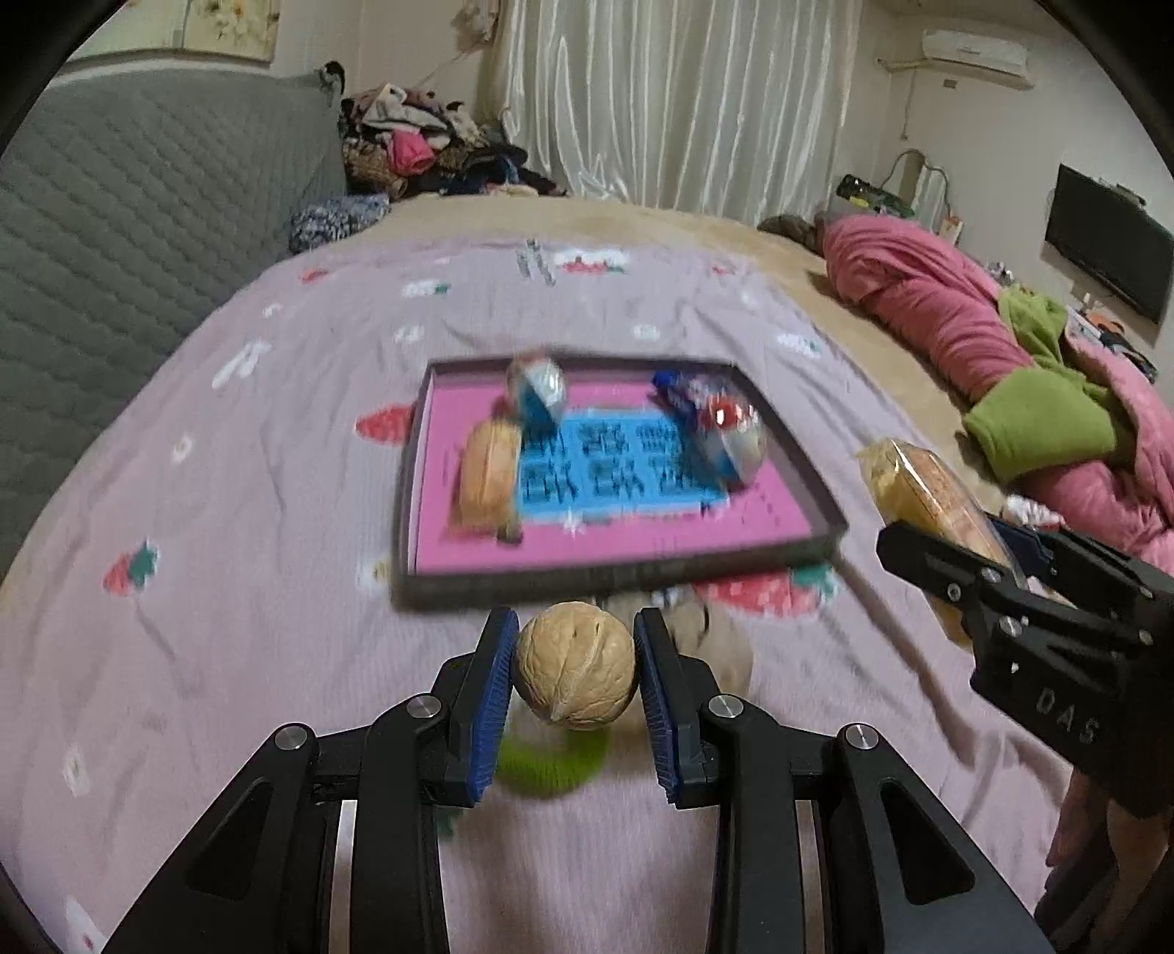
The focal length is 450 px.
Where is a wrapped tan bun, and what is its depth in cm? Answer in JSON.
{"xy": [489, 481], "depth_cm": 29.0}
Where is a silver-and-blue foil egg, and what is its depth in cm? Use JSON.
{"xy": [540, 390], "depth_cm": 34.0}
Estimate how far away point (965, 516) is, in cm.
11.9
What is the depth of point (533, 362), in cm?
35.6
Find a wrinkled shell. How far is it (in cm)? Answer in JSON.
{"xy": [574, 665], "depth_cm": 9.7}
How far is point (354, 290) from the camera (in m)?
0.545
